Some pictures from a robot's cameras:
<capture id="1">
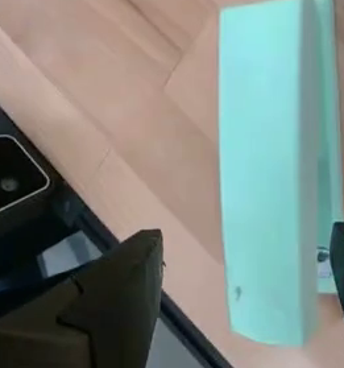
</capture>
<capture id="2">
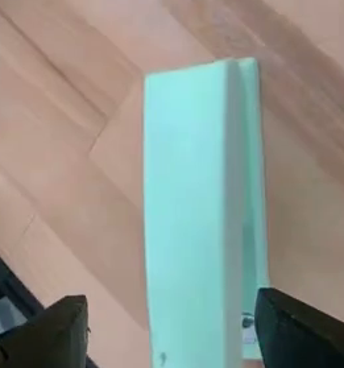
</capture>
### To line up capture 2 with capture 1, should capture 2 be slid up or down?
up

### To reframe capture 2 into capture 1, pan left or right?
left

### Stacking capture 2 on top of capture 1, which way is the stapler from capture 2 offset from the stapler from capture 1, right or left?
left

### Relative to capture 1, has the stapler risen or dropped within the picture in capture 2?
dropped

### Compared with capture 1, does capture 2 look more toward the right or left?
right

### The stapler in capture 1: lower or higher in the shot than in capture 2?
higher

